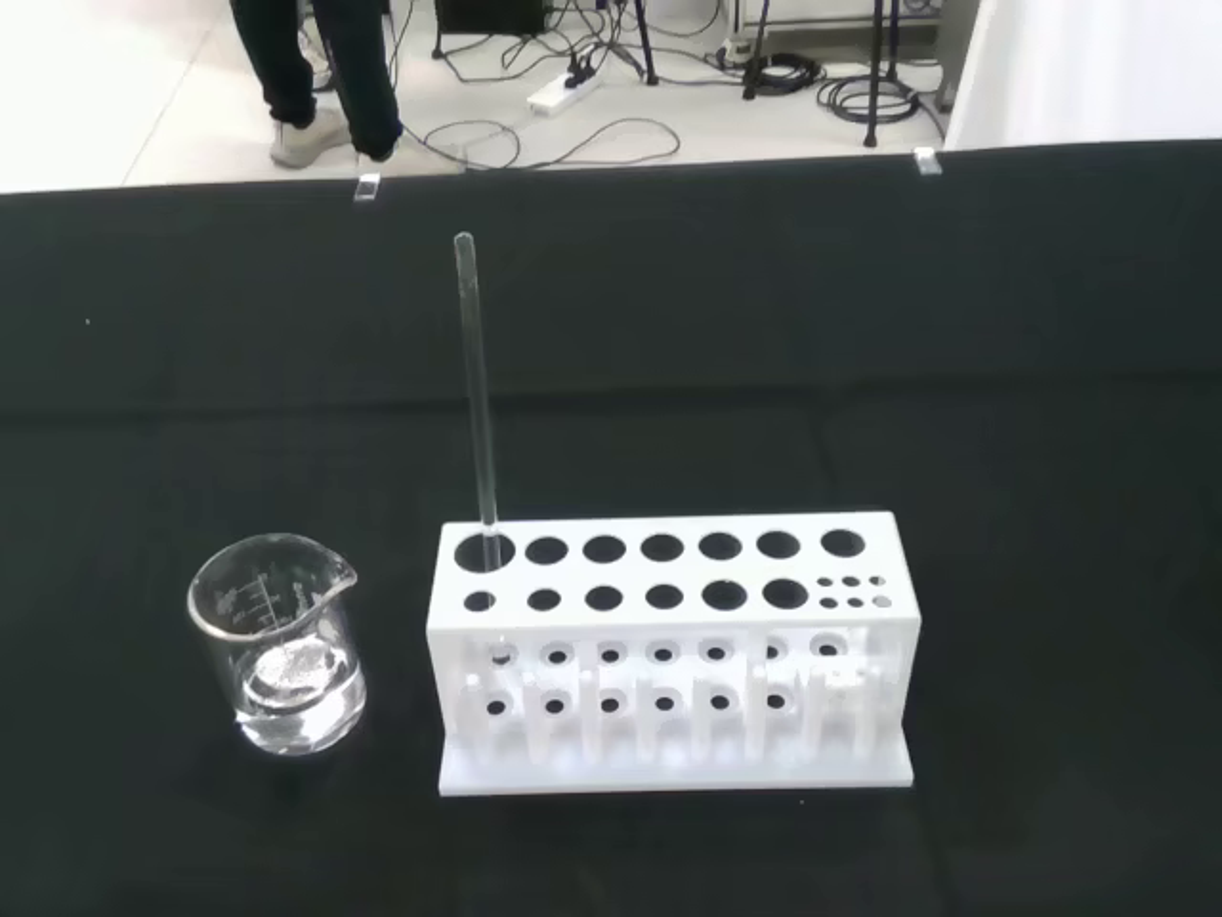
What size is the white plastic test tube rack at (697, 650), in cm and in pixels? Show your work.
True span ~ 22.5 cm
Edge pixels: (432, 657), (913, 648)
Span in the image = sqrt((913 - 432)**2 + (657 - 648)**2) = 481 px
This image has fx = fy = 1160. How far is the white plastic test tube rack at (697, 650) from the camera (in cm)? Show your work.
Depth = focal length * true span / span in the image = 1160 * 22.5 / 481 = 54.3 cm
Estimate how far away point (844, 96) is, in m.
2.798
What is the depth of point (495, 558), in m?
0.577
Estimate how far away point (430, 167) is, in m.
2.639
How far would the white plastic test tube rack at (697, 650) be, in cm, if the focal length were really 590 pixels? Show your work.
Depth = focal length * true span / span in the image = 590 * 22.5 / 481 = 27.6 cm
